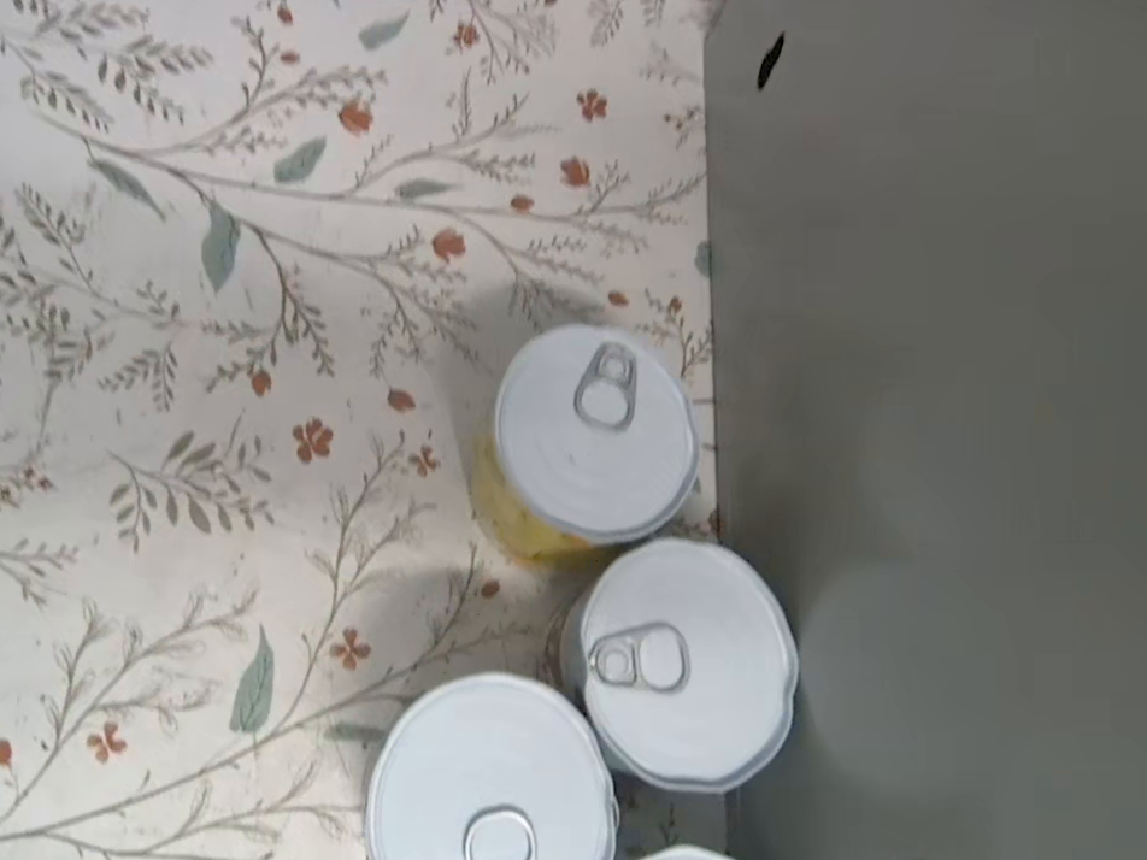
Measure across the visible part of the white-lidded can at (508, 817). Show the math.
Real size ~ 7.4 cm
Endpoints: (366, 806), (616, 827)
Apparent size = sqrt((616 - 366)**2 + (827 - 806)**2) = 251 px
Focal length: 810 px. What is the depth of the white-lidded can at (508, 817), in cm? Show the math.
Distance from the camera = focal length * real size / apparent size = 810 * 7.4 / 251 = 23.9 cm
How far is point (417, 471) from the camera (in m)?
0.330
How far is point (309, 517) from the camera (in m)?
0.318
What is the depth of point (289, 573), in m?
0.310
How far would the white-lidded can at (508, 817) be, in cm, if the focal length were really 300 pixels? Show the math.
Distance from the camera = focal length * real size / apparent size = 300 * 7.4 / 251 = 8.8 cm
